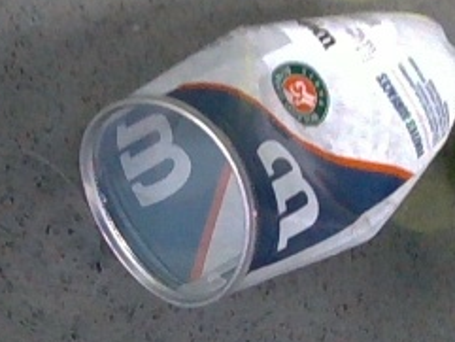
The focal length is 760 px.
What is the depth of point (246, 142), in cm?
24.5
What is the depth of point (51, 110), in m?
0.281
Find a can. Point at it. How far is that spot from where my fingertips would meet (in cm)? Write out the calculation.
Where the fingertips would meet: at (220, 296), depth ≈ 10.2 cm
Can: at (270, 153), depth ≈ 25.0 cm
Forward = object depth - fingertip depth = 25.0 - 10.2 = 14.8 cm
Right of the fingertips ≈ 3.0 cm
Down from the fingertips ≈ -1.6 cm
Straight-line distance = √(forward² + right² + down²) = √(14.8² + 3.0² + (-1.6)²) = 15.2 cm
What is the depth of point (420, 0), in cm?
51.3
